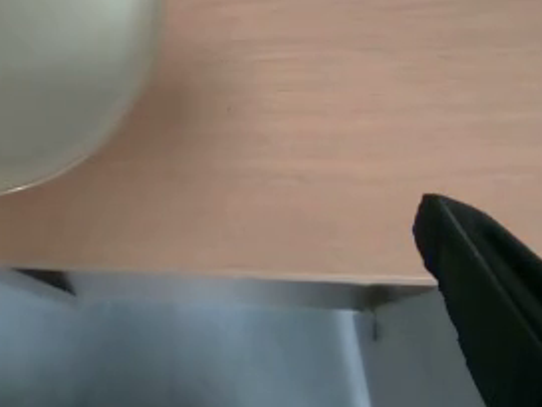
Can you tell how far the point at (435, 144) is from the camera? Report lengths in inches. 11.3
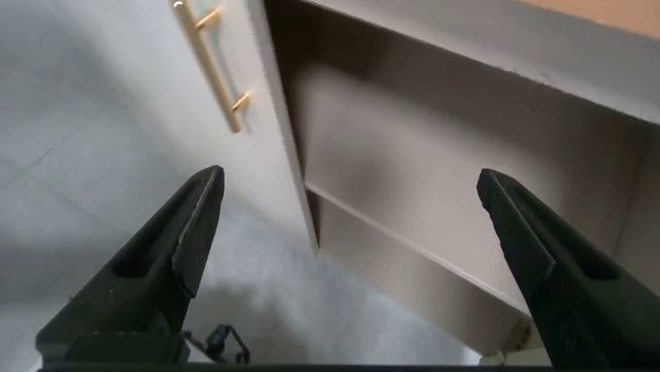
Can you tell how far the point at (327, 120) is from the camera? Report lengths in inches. 22.1
